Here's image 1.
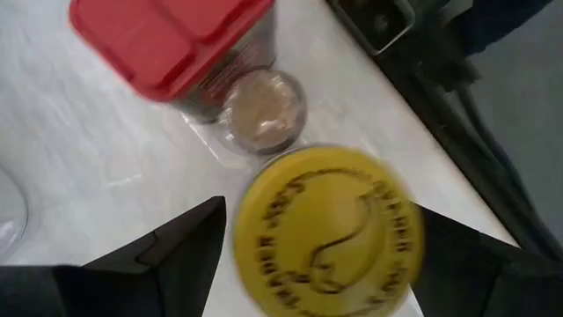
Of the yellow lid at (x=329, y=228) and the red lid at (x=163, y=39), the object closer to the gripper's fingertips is the yellow lid.
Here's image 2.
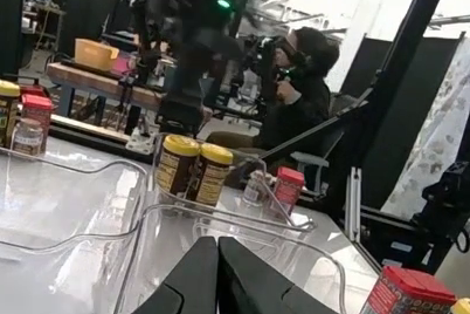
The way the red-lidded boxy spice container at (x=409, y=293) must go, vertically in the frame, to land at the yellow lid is up.
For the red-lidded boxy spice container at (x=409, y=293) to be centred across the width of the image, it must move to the left.
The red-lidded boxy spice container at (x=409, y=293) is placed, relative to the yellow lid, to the right in this shot.
